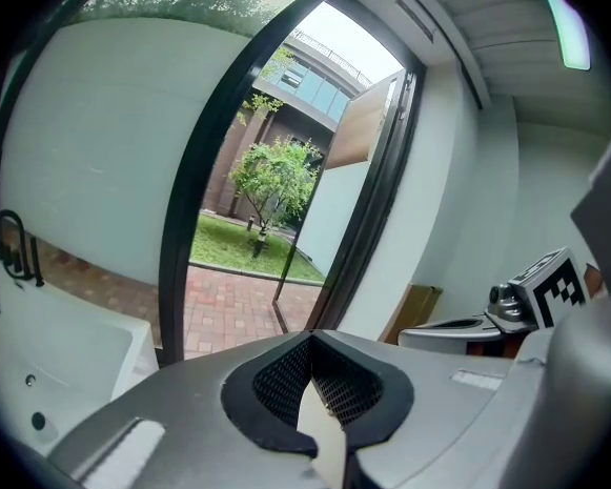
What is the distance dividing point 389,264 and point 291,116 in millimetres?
7791

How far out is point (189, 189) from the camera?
16.89 inches

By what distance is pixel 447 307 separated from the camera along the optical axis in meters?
0.833

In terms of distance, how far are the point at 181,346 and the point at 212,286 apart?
125.8cm

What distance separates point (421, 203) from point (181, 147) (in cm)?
103.2

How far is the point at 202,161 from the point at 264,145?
148.84 inches

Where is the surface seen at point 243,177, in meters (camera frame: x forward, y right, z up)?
(3.293, -1.403, 1.523)

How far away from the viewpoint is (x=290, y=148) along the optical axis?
11.009 feet

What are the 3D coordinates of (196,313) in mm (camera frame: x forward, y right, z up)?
(1209, -993, -631)

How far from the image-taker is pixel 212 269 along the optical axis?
2.061 metres

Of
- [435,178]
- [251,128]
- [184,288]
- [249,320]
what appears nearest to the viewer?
[184,288]

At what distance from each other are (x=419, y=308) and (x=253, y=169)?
3.866m

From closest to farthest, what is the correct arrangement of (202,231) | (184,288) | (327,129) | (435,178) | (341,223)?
(184,288)
(435,178)
(341,223)
(202,231)
(327,129)

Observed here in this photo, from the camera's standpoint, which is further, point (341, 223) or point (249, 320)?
point (249, 320)

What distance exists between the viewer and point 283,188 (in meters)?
3.535

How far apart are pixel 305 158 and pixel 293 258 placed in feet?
9.562

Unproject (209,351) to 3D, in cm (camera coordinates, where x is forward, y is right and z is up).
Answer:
(92.6, -70.0, -78.5)

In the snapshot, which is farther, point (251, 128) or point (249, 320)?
point (251, 128)

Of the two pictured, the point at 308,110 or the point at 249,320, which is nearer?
the point at 249,320

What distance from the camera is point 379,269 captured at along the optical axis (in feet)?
2.709

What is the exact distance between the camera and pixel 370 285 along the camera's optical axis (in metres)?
0.848

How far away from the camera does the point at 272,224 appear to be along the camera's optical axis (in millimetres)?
3955

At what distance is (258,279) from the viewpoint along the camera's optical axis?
233.5cm
